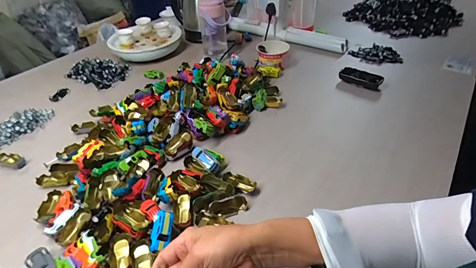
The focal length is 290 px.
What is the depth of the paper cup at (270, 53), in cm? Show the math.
Edge pixels: (255, 47), (289, 47)
Real span: about 10.2 cm
Span in the image = 289 - 255 = 34 px
Distance from the camera = focal length * real span / span in the image = 290 * 10.2 / 34 = 87.0 cm
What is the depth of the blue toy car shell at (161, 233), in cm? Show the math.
Edge pixels: (163, 210), (157, 251)
Real span: about 6.5 cm
Span in the image = sqrt((163 - 157)^2 + (251 - 210)^2) = 41 px
Distance from the camera = focal length * real span / span in the image = 290 * 6.5 / 41 = 46.0 cm
